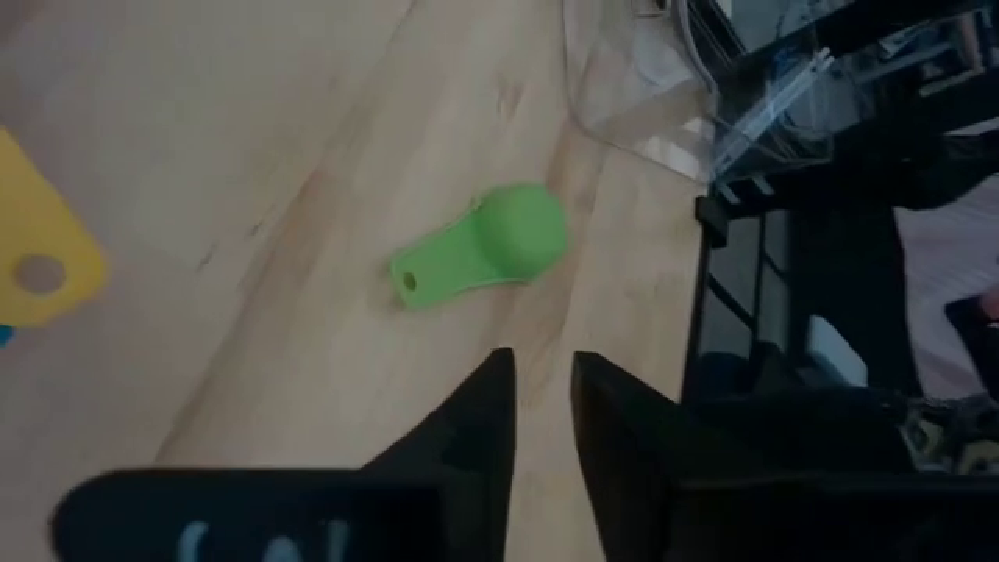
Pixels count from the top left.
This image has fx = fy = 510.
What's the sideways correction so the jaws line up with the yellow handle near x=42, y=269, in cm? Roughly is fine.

Left 13 cm.

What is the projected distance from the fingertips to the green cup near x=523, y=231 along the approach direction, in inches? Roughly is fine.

Roughly 8 in.

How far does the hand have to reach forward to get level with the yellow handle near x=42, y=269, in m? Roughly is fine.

Roughly 0.03 m.

